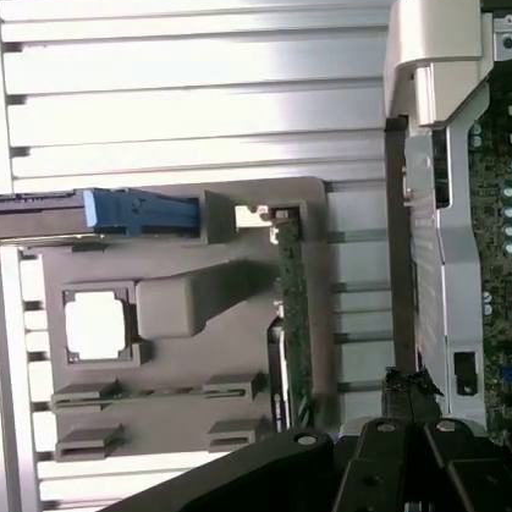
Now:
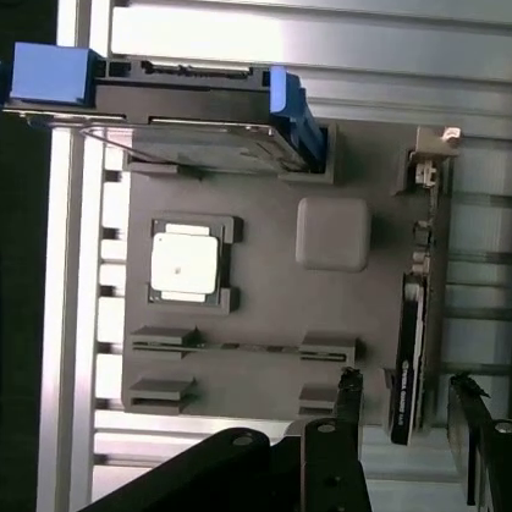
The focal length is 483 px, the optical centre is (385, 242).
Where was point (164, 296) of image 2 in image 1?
[81, 356]
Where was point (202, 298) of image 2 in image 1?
[115, 355]
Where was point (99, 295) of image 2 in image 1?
[29, 360]
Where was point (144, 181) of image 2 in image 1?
[54, 257]
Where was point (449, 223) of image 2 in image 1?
[328, 260]
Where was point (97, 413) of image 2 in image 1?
[39, 465]
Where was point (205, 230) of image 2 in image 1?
[111, 294]
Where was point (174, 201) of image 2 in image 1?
[81, 271]
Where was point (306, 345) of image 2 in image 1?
[209, 385]
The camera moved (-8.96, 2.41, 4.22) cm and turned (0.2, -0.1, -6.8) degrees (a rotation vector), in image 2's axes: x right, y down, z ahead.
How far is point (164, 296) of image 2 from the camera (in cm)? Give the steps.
Match in image 1: (81, 356)
Lens distortion: small
Without the rotation = (81, 356) rotated by (-0.2, 0.1, 6.8) degrees = (71, 321)
Parallax in x = 71 - 164 = -93 px
Pixels from centre = 71 - 385 = -314 px
Depth = (focal length * move right - pixels from centre * move ahead) / parallax = (483 * (-8.96) - (-314) * 4.22) / (-93) = (-4327.68 - (-1325.08)) / (-93) = -3002.6 / (-93) = 32.3 cm
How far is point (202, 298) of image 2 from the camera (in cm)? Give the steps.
Match in image 1: (115, 355)
Lens distortion: small
Without the rotation = (115, 355) rotated by (-0.2, 0.1, 6.8) degrees = (104, 324)
Parallax in x = 104 - 202 = -98 px
Pixels from centre = 104 - 385 = -281 px
Depth = (focal length * move right - pixels from centre * move ahead) / parallax = (483 * (-8.96) - (-281) * 4.22) / (-98) = (-4327.68 - (-1185.82)) / (-98) = -3141.86 / (-98) = 32.1 cm
